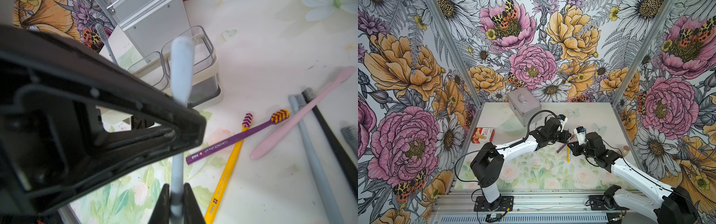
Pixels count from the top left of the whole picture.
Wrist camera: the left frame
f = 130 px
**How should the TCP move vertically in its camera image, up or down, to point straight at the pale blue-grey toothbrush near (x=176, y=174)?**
Up.

